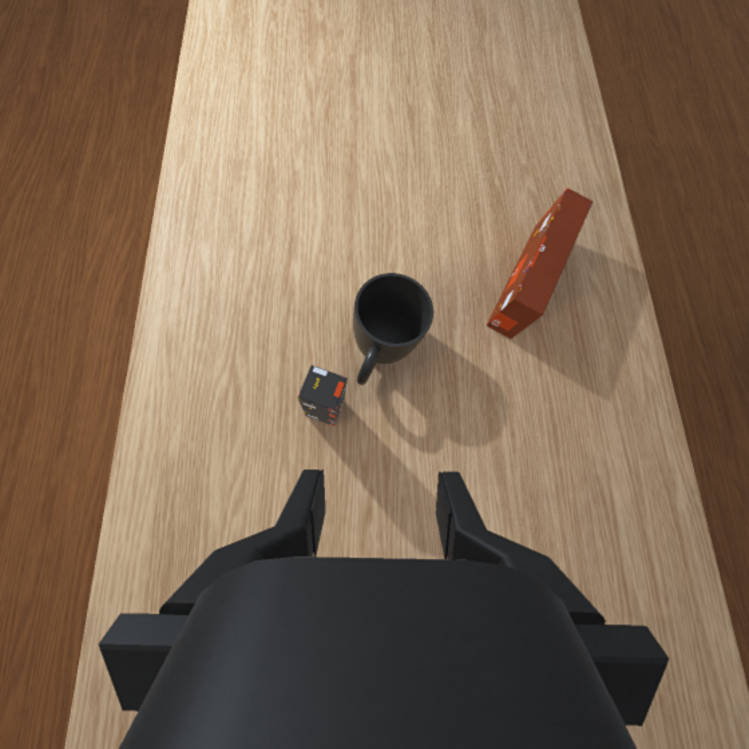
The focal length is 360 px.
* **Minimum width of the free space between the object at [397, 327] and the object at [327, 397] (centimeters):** 1.5
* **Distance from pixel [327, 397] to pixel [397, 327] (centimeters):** 14.7
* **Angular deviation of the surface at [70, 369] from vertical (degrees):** 90
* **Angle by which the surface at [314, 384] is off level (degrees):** 0
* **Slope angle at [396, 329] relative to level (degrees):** 0
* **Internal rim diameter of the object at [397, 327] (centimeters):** 6.6
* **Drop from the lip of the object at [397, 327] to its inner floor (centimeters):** 6.3
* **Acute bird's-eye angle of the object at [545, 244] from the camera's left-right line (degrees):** 61
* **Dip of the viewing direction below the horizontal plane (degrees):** 73
